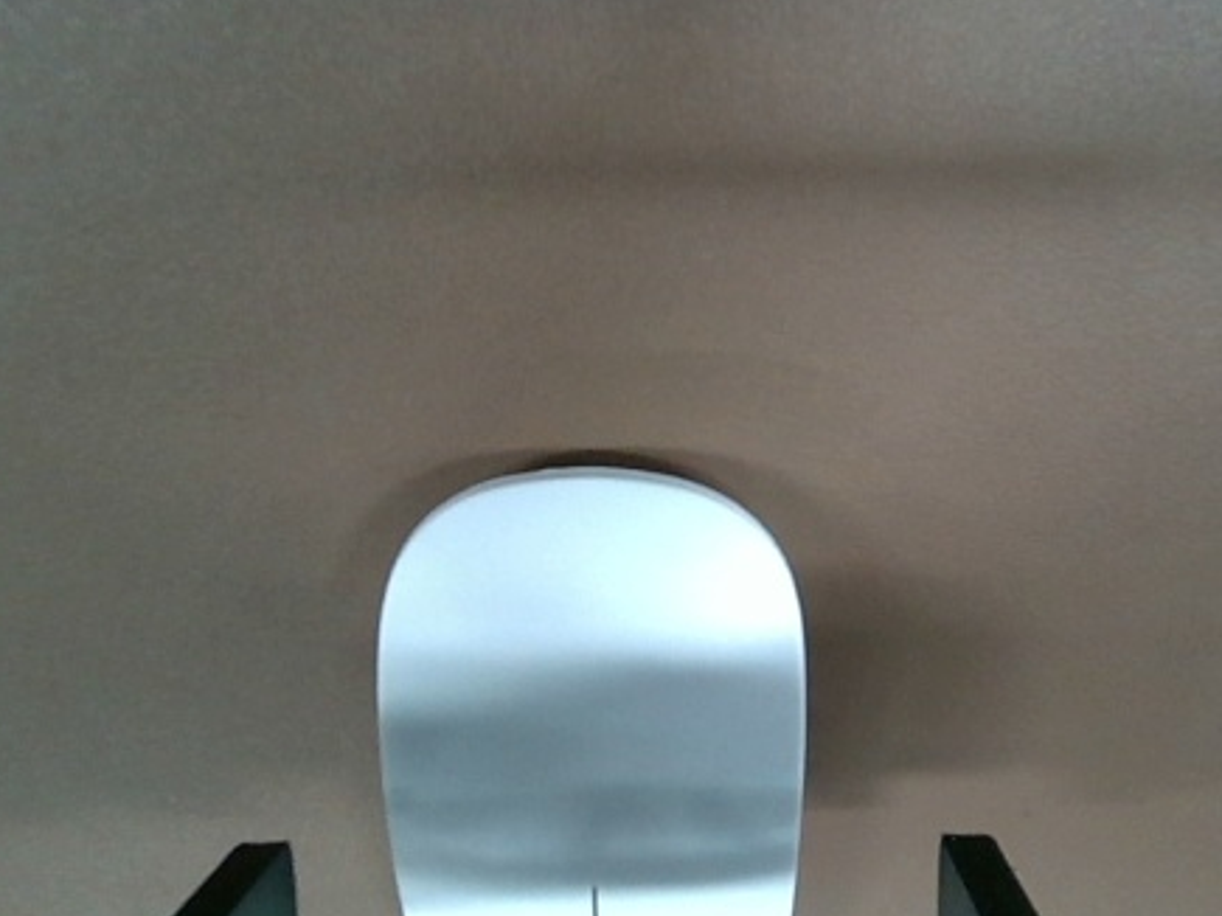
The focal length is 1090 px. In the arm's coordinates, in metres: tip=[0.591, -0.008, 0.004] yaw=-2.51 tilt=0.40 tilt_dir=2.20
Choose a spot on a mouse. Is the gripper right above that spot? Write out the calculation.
Mouse: pixel (594, 760)
Spot straight below the gripper: (623, 854)
Gap right in the picture ~ -0.003 m
Gap up in the picture ~ 0.017 m
Picture right, in the arm's axes = (cos(yaw), sin(yaw)) = (cos(-2.51), sin(-2.51)) = (-0.807, -0.590)
Picture up, in the arm's axes = (-sin(yaw), cos(yaw)) = (0.590, -0.807)
Move = gap right * picture right + gap up * picture up = -0.003 * (-0.807, -0.590) + 0.017 * (0.590, -0.807) = (0.012, -0.012) m
New position = tip + move = (0.591, -0.008) + (0.012, -0.012) = (0.603, -0.020) m
Length of the move = sqrt(0.012**2 + (-0.012)**2) = 0.017 m
Lined up (within 0.02 m)? 0.017 < 0.02, so yes
